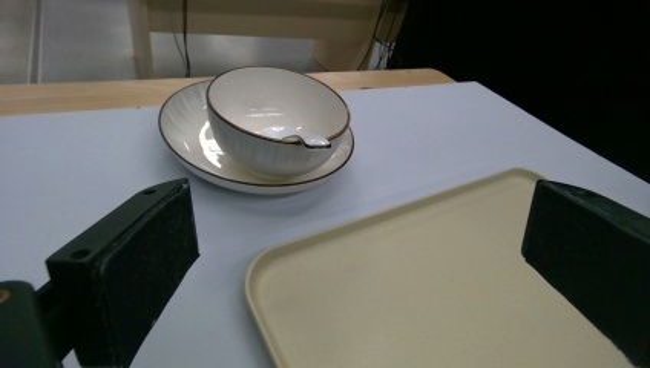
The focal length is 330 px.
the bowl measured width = 4.2 in.
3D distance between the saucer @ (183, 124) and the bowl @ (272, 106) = 3.3 in.
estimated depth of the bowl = 12.5 in.
